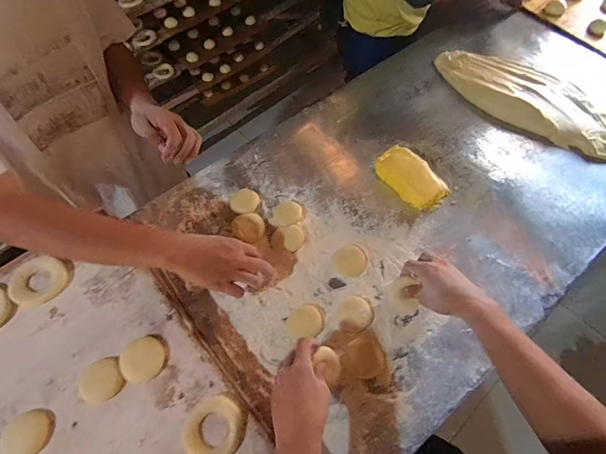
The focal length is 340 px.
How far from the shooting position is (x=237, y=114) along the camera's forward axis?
6.365ft

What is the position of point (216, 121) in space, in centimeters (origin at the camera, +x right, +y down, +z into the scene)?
(-46.7, -57.4, 189.2)

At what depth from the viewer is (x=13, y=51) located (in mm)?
552

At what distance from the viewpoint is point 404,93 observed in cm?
84.9

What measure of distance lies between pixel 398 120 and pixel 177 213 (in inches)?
21.39

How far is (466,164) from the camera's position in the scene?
71.1cm

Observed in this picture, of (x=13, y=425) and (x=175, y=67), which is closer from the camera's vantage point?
(x=13, y=425)

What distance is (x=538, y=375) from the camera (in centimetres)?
41.0

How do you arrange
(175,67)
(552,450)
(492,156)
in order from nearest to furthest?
(552,450) < (492,156) < (175,67)

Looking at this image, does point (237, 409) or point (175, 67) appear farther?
point (175, 67)

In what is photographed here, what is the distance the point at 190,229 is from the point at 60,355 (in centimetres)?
28.6

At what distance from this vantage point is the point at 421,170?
67.6 centimetres

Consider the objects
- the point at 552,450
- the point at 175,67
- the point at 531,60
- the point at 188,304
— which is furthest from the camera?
the point at 175,67

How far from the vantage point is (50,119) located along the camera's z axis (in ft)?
2.082

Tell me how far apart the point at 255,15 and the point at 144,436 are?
1716 millimetres

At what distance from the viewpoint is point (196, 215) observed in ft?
2.302

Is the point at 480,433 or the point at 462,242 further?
the point at 480,433

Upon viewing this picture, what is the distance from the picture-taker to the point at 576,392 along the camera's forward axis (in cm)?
39.2

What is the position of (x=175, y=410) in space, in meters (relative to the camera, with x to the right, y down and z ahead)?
(-0.181, 0.261, 0.495)

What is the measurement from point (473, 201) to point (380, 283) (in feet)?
0.850

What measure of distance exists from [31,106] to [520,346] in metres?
0.835

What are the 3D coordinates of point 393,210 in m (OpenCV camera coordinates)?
(0.181, -0.034, 0.682)

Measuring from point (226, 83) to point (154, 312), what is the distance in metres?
1.472
